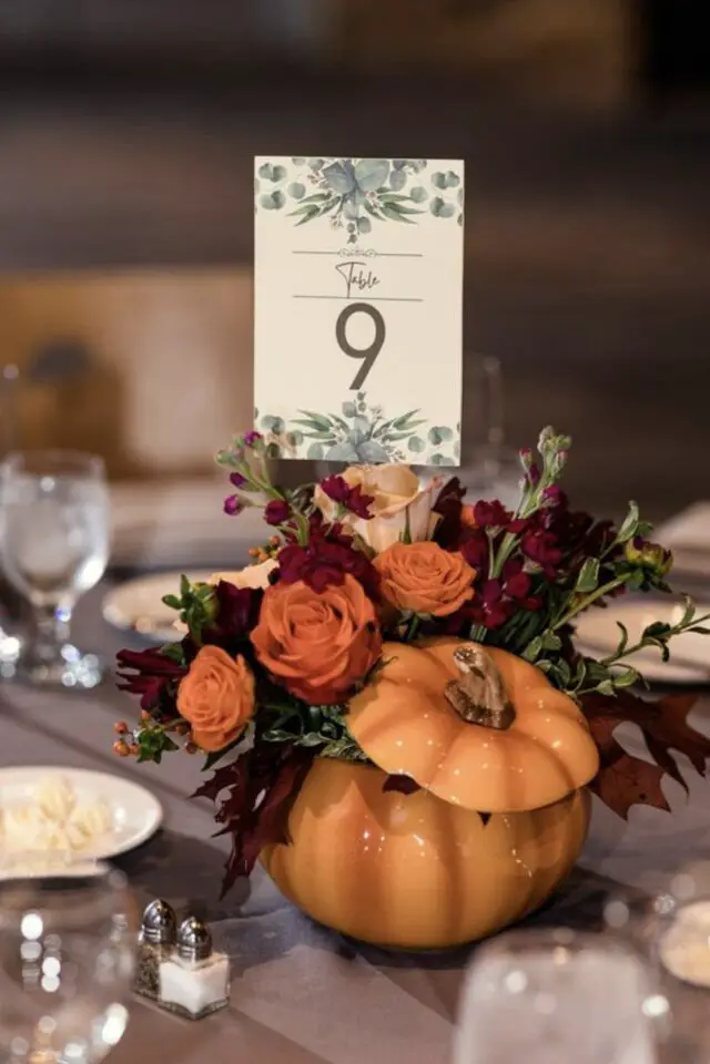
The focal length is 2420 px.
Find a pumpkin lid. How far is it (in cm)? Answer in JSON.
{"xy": [464, 746], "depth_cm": 129.1}
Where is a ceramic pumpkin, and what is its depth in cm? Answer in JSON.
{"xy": [442, 821], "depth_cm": 131.2}
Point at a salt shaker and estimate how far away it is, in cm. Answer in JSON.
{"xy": [194, 974], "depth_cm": 127.1}
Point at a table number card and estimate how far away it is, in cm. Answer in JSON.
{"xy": [358, 307], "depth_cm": 140.2}
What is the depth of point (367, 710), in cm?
129.9
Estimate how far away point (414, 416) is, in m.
1.41
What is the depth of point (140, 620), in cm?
191.2
